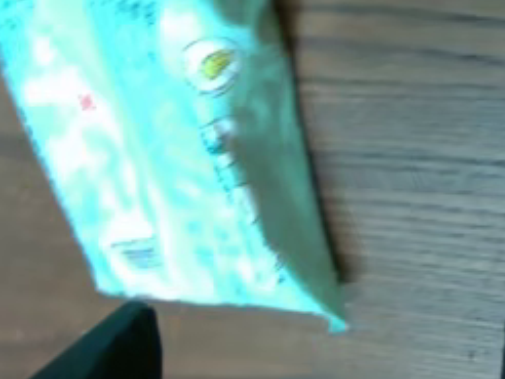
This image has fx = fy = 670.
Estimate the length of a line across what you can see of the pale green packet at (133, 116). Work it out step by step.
Real size ≈ 6.7 cm
Endpoints: (28, 136), (293, 87)
Size in the image = √((293 - 28)² + (136 - 87)²) = 269 px
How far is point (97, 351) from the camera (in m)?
0.076
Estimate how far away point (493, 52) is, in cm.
15.5
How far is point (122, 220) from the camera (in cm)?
17.7
